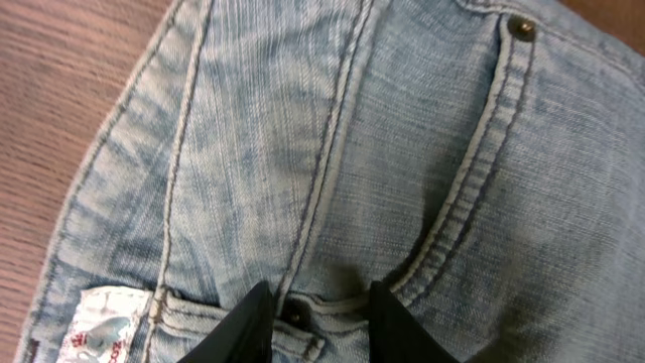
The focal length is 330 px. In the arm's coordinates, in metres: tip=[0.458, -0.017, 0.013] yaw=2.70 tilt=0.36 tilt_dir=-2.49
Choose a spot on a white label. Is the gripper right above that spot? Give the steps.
White label: pixel (111, 308)
Where the gripper would land: (311, 275)
Offset right in the image ~ -0.066 m
Offset up in the image ~ -0.009 m
Image right, in the arm's axes = (cos(yaw), sin(yaw)) = (cos(2.70), sin(2.70)) = (-0.904, 0.427)
Image up, in the arm's axes = (-sin(yaw), cos(yaw)) = (-0.427, -0.904)
Move = offset right * image right + offset up * image up = -0.066 * (-0.904, 0.427) + (-0.009) * (-0.427, -0.904) = (0.064, -0.020) m
Goal = tip + move = (0.458, -0.017) + (0.064, -0.020) = (0.522, -0.037) m
Length of the move = sqrt(0.064**2 + (-0.020)**2) = 0.067 m
Lined up (within 0.02 m)? 0.067 >= 0.02, so no
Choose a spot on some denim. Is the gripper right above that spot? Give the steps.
Denim: pixel (346, 144)
Where the gripper would land: (311, 275)
Offset right in the image ~ 0.011 m
Offset up in the image ~ 0.044 m
Image right, in the arm's axes = (cos(yaw), sin(yaw)) = (cos(2.70), sin(2.70)) = (-0.904, 0.427)
Image up, in the arm's axes = (-sin(yaw), cos(yaw)) = (-0.427, -0.904)
Move = offset right * image right + offset up * image up = 0.011 * (-0.904, 0.427) + 0.044 * (-0.427, -0.904) = (-0.029, -0.035) m
Goal = tip + move = (0.458, -0.017) + (-0.029, -0.035) = (0.429, -0.052) m
Length of the move = sqrt((-0.029)**2 + (-0.035)**2) = 0.045 m
Lined up (within 0.02 m)? 0.045 >= 0.02, so no
